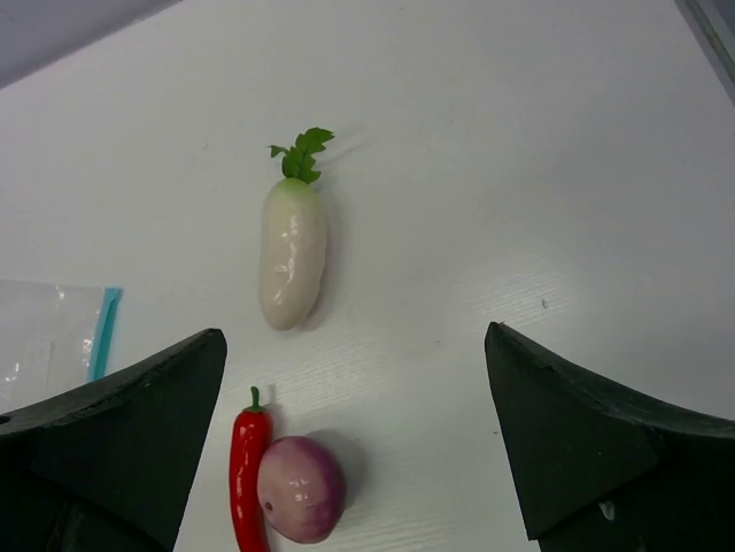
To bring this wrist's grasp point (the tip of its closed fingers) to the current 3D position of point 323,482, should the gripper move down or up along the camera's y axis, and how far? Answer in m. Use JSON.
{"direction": "down", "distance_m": 0.124}

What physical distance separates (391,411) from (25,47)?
1.993 feet

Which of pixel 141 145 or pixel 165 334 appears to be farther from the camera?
pixel 141 145

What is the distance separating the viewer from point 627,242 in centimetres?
36.3

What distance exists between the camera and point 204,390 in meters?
0.132

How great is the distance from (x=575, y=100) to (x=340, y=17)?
25.2 centimetres

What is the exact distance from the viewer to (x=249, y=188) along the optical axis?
1.484ft

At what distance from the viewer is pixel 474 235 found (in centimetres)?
39.2

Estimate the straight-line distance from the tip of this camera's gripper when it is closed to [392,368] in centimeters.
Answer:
24.4

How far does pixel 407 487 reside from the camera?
364mm

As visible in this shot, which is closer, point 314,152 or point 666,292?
point 666,292

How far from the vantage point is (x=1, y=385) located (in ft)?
1.545

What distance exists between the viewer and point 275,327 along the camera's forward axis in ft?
1.238

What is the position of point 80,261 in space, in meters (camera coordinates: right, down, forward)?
(-0.308, -0.019, 0.480)

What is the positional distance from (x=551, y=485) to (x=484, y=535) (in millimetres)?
293

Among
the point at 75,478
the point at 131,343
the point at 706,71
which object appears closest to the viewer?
the point at 75,478

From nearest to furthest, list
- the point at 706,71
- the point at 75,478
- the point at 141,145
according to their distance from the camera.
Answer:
1. the point at 75,478
2. the point at 706,71
3. the point at 141,145

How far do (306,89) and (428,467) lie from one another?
0.375 metres

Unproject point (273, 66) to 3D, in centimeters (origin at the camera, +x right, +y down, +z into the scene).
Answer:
(-10.1, -22.4, 47.5)

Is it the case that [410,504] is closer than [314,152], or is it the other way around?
[410,504]

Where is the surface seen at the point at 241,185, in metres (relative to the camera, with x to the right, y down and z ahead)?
(-0.129, -0.094, 0.455)

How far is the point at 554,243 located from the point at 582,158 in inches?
3.11

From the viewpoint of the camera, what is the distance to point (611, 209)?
37.0 cm

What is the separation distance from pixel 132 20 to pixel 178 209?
261 mm

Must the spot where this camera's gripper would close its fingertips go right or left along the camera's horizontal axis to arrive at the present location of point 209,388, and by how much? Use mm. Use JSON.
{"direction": "left", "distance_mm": 43}

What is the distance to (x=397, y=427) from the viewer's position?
0.375 m

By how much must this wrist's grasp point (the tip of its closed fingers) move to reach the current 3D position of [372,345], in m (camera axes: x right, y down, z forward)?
(0.008, 0.038, 0.244)
